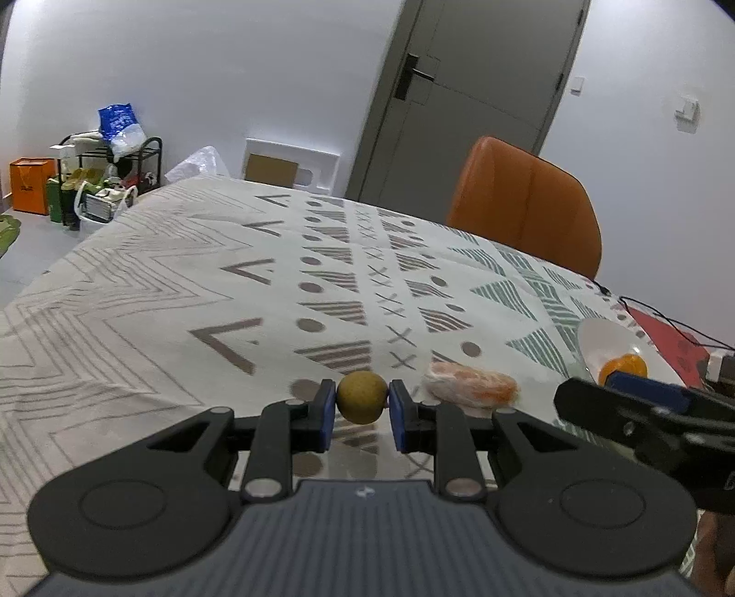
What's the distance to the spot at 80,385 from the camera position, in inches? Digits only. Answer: 5.3
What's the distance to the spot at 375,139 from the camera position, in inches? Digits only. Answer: 58.3
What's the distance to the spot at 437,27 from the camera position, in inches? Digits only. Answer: 45.2
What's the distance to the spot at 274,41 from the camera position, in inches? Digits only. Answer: 45.9
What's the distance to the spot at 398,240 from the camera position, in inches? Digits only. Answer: 15.1
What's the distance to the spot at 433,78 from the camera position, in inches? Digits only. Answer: 51.3
